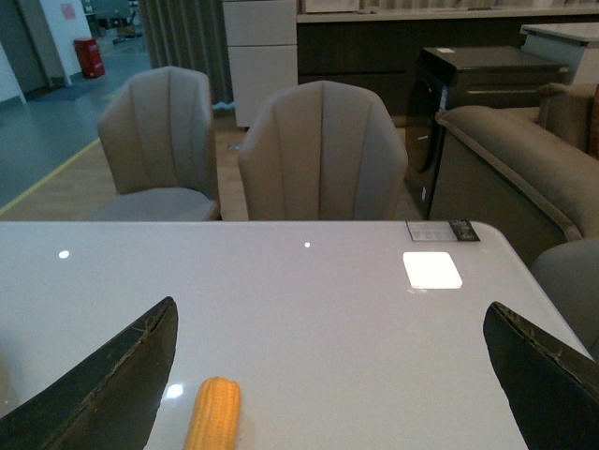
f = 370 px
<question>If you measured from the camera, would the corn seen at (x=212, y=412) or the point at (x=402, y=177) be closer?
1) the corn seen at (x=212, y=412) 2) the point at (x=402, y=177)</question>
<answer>1) the corn seen at (x=212, y=412)</answer>
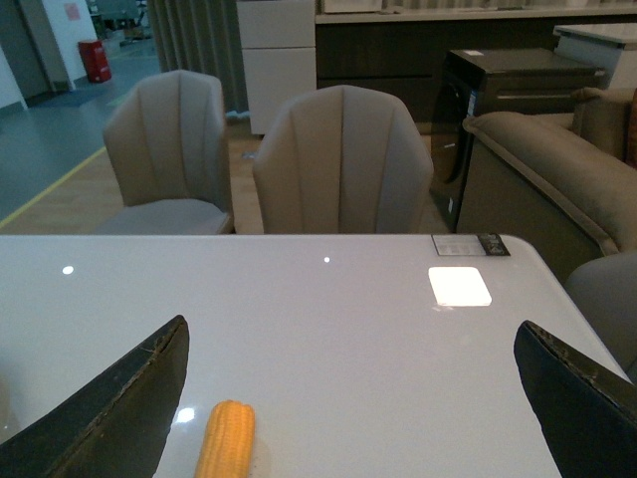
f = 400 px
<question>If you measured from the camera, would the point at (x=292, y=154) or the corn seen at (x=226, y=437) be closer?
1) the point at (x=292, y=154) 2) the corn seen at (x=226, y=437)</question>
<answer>2) the corn seen at (x=226, y=437)</answer>
